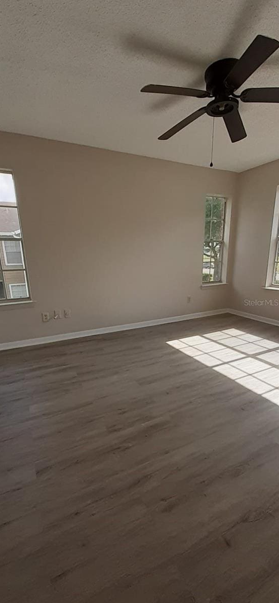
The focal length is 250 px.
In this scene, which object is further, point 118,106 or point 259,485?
point 118,106

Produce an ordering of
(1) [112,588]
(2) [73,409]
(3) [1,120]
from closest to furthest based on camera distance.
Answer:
(1) [112,588] < (2) [73,409] < (3) [1,120]

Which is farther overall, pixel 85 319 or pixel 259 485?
pixel 85 319

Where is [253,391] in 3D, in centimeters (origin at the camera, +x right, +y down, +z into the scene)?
(108, 85, 238)

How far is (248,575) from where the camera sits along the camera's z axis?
105cm

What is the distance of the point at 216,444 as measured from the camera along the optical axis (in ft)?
5.77

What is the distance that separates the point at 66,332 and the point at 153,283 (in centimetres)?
164

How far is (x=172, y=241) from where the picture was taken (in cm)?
433

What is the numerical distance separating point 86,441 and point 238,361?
2.00 meters

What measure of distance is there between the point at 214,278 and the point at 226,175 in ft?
6.26

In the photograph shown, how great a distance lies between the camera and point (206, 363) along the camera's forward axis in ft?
9.77

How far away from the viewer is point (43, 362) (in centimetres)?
302

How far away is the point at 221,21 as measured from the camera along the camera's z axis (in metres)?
1.55

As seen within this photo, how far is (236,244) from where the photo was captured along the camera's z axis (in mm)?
4957

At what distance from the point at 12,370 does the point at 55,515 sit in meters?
1.86

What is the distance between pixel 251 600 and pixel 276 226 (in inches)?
181

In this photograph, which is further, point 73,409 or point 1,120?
point 1,120

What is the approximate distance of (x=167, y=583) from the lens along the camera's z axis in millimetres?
1030

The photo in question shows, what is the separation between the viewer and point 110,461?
1.62 m

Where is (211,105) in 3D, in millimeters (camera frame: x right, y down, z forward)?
(522, -1425, 1832)

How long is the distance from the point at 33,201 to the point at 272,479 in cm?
365

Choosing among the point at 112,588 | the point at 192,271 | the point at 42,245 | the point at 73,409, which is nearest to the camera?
the point at 112,588

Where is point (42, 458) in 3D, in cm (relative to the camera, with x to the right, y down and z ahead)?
(-64, 103, 165)
